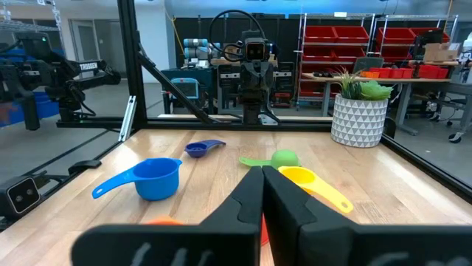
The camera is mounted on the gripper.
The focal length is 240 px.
Determine the axial distance between the fingertips and the small green plastic measuring cup at <284, 157>. In m, please.
0.359 metres

On which side, left or right, of the fingers is the small green plastic measuring cup at <284, 157>?
right

